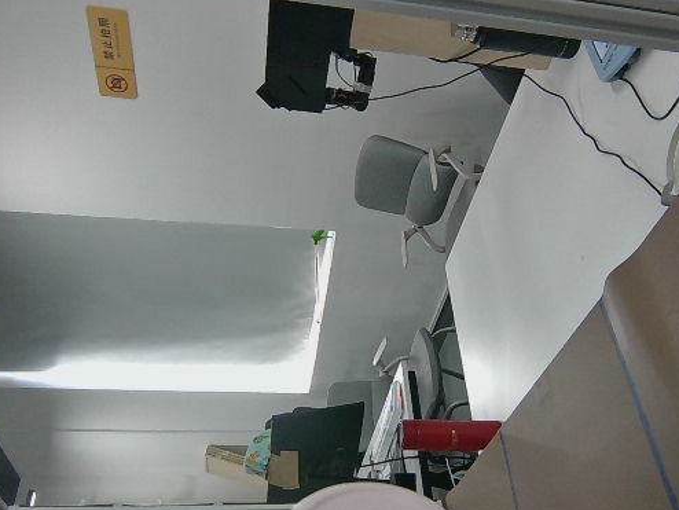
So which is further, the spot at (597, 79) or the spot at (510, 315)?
the spot at (510, 315)
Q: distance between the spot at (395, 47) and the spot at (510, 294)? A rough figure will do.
approx. 0.6 m
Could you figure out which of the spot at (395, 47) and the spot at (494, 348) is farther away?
the spot at (494, 348)
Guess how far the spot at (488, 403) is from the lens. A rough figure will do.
approx. 1.4 m
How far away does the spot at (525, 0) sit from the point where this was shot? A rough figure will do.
approx. 0.5 m
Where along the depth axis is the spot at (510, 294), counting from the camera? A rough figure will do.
approx. 1.4 m
